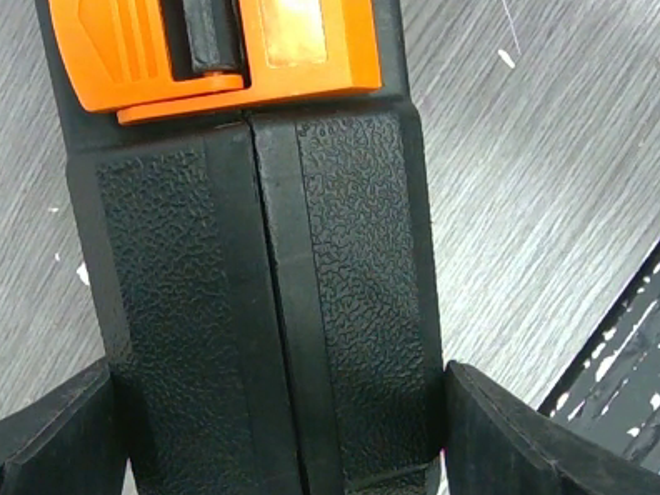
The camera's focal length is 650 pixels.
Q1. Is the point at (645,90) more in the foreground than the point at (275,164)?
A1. no

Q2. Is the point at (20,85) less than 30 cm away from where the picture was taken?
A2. yes

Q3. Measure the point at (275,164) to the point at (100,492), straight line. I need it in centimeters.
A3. Roughly 6.9 cm.

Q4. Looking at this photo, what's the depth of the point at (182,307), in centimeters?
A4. 11.6 cm, roughly.

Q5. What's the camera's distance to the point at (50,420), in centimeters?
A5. It's roughly 9.9 cm from the lens.

